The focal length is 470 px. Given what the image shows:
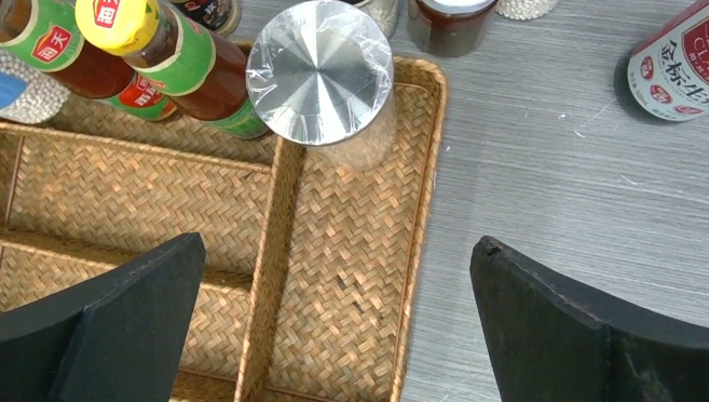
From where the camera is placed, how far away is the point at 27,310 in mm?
85

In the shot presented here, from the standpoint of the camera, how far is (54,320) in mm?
78

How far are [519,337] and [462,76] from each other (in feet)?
0.929

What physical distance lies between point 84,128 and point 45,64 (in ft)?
0.512

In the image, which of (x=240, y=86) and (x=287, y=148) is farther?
(x=287, y=148)

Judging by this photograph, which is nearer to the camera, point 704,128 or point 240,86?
point 240,86

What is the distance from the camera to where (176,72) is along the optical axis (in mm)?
227

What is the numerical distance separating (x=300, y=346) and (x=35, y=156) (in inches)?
11.17

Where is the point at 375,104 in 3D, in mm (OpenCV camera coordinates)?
(9, -43, 209)

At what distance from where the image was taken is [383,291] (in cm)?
35.9

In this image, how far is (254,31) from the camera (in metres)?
0.379

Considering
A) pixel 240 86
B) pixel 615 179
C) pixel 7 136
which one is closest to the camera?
pixel 240 86

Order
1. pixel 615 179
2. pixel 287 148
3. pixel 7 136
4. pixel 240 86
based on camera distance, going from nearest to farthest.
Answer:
pixel 240 86 < pixel 287 148 < pixel 615 179 < pixel 7 136

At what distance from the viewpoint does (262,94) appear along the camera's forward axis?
0.701ft

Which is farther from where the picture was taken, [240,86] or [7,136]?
[7,136]

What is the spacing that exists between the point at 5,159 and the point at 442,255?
37.0 cm

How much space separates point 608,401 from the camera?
7.5 cm

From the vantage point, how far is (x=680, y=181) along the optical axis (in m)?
0.339

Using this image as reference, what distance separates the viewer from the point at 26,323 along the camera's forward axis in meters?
0.076

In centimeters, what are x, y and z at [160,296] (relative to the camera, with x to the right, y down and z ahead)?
(-4.8, 2.4, 11.6)

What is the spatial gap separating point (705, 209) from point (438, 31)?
229mm

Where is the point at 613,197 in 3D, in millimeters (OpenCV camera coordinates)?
(189, -3, 344)

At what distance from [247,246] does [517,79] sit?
24.6cm
